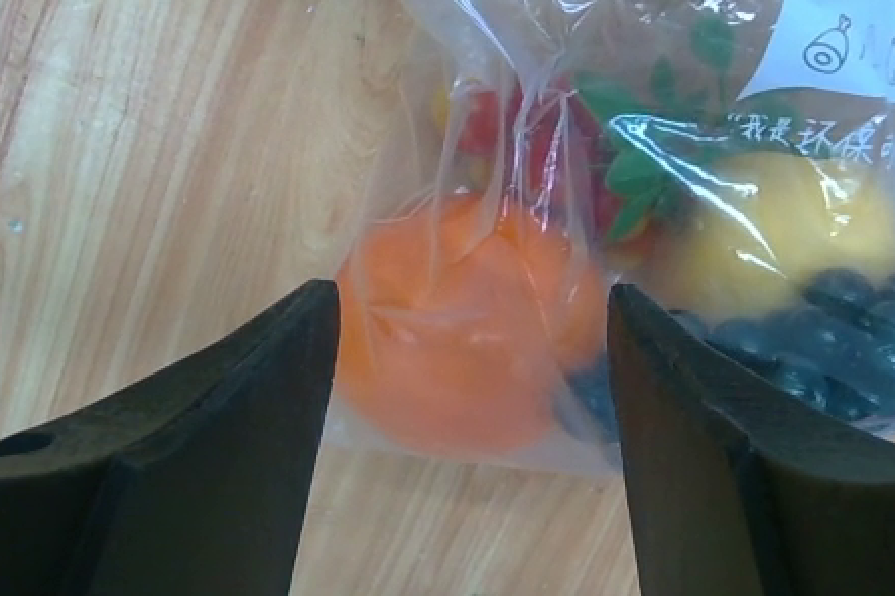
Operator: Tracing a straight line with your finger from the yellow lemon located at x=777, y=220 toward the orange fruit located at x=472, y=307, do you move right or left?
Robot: Left.
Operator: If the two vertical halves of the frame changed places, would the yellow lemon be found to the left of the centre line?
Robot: Yes.
